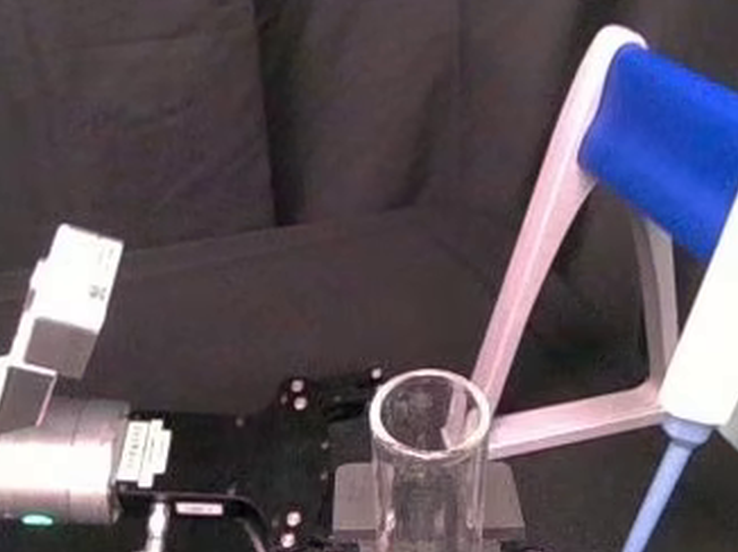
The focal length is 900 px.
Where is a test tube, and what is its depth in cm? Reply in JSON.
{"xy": [431, 415], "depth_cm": 14.2}
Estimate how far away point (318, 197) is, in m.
0.865
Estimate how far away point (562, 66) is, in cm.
82.9
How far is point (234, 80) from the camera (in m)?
0.772
